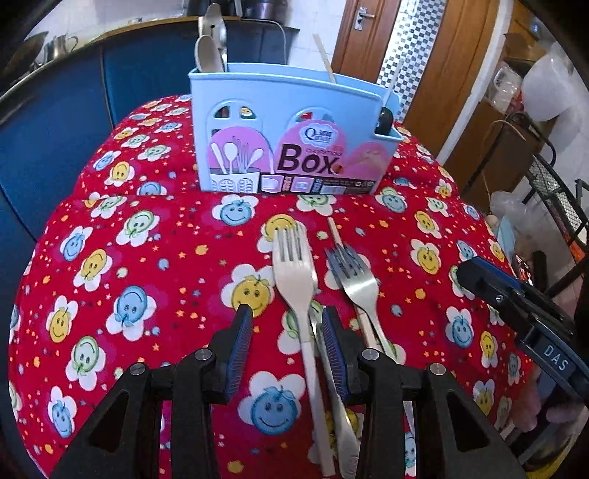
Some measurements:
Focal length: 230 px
So how far away from us is the light blue utensil box @ (291, 129) in this picture?
About 155 mm.
What's the range from the camera to the pale fork @ (295, 273)?
About 152 mm.
For the steel fork @ (353, 276) and the chopstick @ (336, 232), which is farther from the camera?
The chopstick.
Work out how far the red smiley tablecloth @ (147, 258) is from the camera's viewpoint.
About 147 mm.
Checking: how far is the spot at pixel (162, 204) from my camera right now?
About 179 mm.
Tell me the distance between the camera and the spot at pixel (426, 105).
About 1013 mm.
Identify whichever of the spot at pixel (316, 248) and the spot at pixel (447, 102) lies farther from the camera.
The spot at pixel (447, 102).
Find the real distance, not the image one, between the pale fork @ (295, 273) and the spot at pixel (447, 102).
About 1562 mm.
